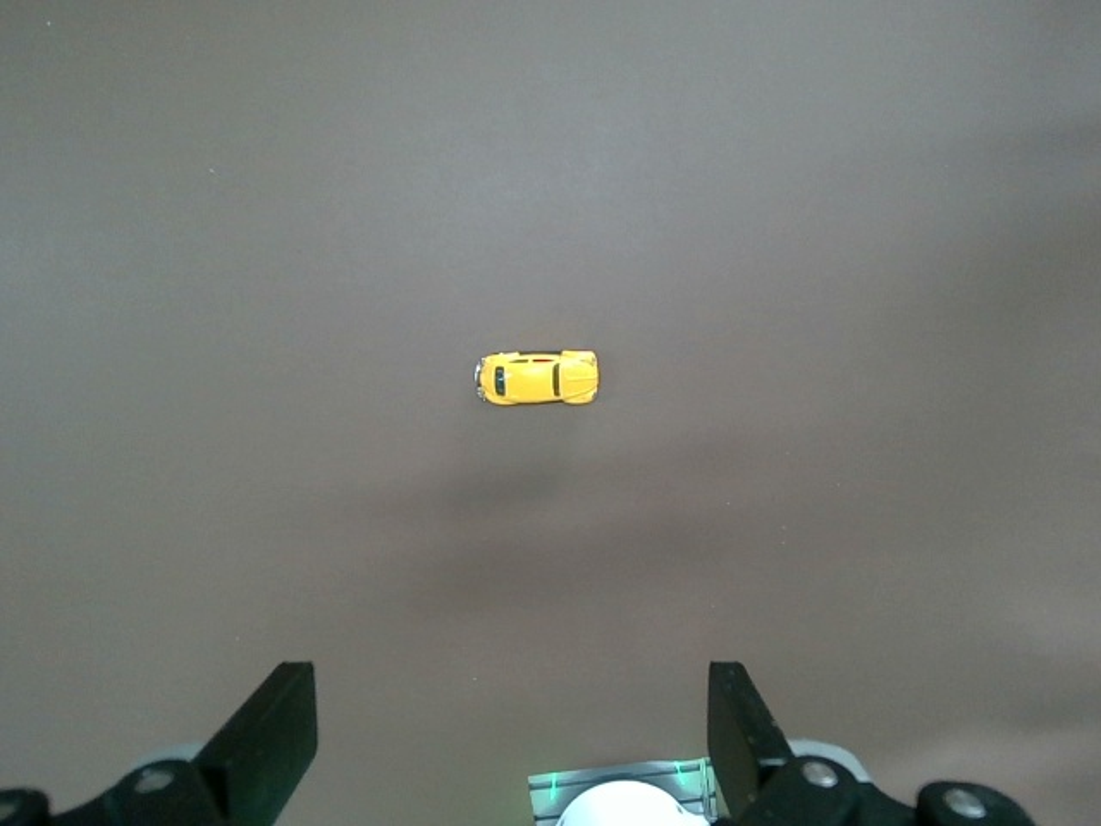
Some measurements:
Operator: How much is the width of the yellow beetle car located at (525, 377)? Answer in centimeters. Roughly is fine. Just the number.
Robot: 5
